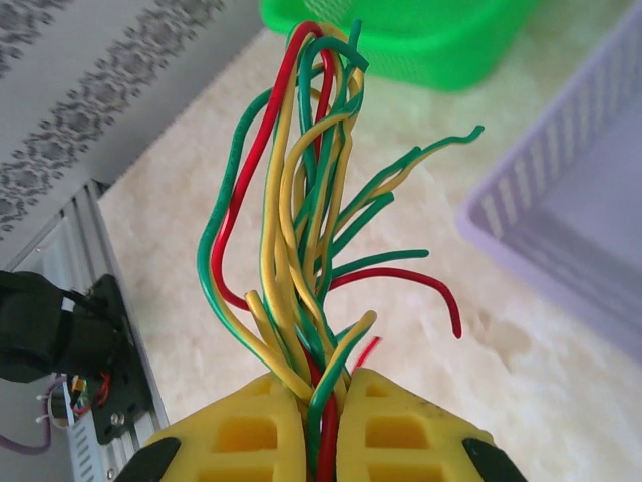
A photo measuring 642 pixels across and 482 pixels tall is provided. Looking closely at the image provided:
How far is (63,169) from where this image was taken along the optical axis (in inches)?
23.89

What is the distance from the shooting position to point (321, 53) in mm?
102

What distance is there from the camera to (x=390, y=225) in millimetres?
346

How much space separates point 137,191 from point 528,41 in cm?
50.4

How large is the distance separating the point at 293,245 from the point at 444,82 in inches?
12.74

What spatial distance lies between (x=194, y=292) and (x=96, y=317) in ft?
0.387

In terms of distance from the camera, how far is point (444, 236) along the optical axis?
1.044 feet

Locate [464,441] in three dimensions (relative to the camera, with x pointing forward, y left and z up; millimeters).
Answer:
(62, -23, -31)

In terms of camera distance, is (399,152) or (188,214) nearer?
(399,152)

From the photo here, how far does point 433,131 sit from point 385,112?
60 millimetres

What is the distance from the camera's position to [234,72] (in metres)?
0.560

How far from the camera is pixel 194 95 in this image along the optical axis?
64.1 cm

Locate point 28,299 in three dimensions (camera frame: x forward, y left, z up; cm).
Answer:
(35.1, 26.3, -4.9)

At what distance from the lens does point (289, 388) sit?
0.079 meters

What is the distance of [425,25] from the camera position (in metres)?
0.414

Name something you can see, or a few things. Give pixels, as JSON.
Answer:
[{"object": "green basket", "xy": [421, 31]}, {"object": "cables", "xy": [301, 201]}]

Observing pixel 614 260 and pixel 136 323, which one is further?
pixel 136 323

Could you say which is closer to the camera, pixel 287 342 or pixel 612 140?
pixel 287 342
